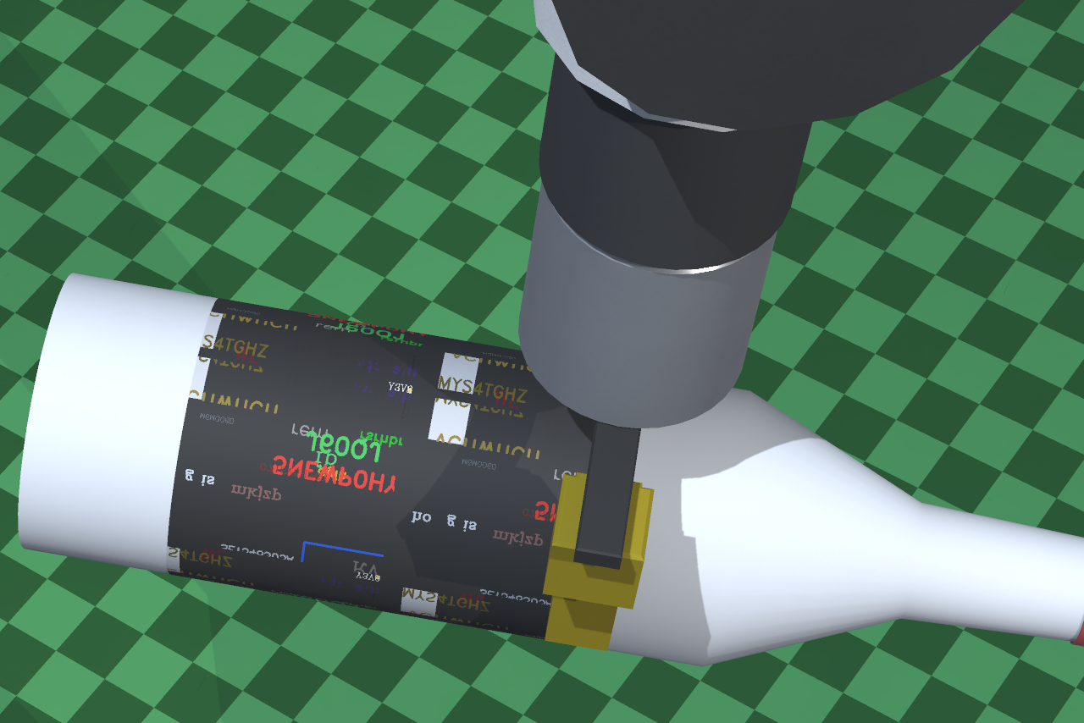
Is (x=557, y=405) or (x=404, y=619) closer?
(x=557, y=405)

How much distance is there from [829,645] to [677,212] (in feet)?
5.112

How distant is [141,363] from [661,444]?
0.452ft

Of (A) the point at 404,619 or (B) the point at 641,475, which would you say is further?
(A) the point at 404,619

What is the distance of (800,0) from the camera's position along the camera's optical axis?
689mm

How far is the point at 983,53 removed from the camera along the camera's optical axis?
2.635 m

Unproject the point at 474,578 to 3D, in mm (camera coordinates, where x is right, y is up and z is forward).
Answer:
(-18, -57, 896)

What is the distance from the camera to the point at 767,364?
246.2 cm

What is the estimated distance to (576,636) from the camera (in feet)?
2.902

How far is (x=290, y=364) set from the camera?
897 mm

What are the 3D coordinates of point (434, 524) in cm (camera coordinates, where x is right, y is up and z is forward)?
(-2.8, -4.2, 89.0)

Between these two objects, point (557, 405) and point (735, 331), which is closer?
point (735, 331)

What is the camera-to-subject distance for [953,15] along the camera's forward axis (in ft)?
2.296

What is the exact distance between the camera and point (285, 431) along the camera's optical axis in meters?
0.889

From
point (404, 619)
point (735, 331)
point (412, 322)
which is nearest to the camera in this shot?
point (735, 331)

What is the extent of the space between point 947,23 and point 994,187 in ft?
6.132

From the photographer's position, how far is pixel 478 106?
2.630m

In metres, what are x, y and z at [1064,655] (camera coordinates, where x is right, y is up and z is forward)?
(0.352, -0.198, 2.298)

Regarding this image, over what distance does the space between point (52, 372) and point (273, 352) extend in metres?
0.058

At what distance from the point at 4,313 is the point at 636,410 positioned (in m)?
1.740

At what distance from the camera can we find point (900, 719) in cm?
227.5

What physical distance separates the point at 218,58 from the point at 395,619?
0.552 metres

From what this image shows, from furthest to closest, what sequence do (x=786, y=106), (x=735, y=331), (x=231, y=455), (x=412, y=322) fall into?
(x=412, y=322) > (x=231, y=455) > (x=735, y=331) > (x=786, y=106)
